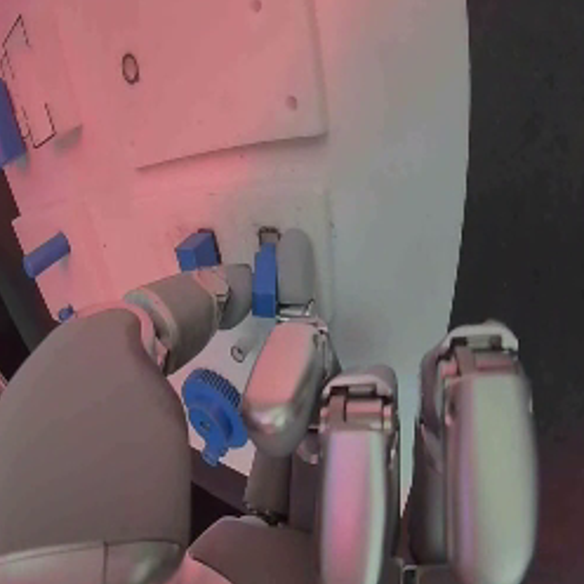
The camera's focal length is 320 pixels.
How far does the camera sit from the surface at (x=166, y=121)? 14.0 cm or so.
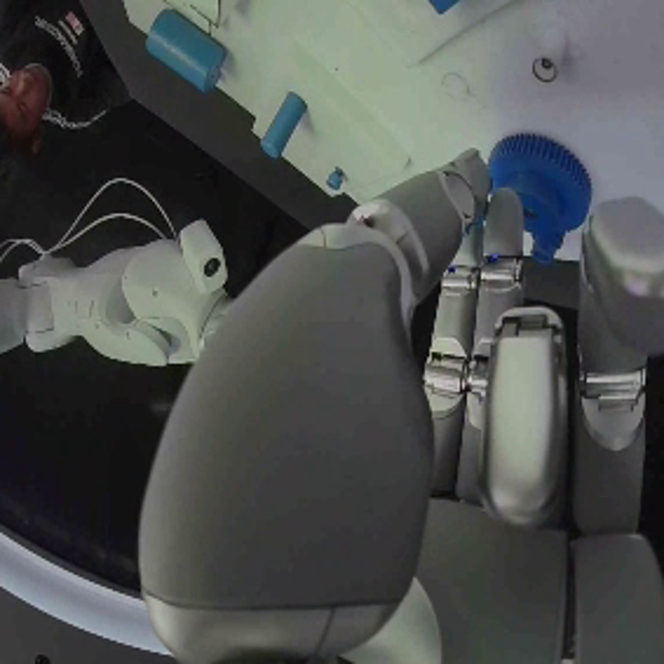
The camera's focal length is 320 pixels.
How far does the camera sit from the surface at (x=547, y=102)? 10.6 cm or so.
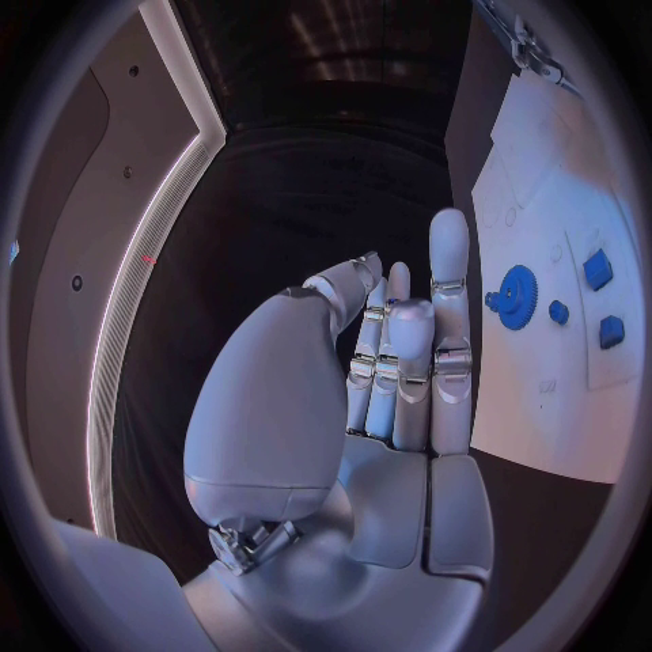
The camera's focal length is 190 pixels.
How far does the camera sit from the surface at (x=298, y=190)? 78.1 cm or so.
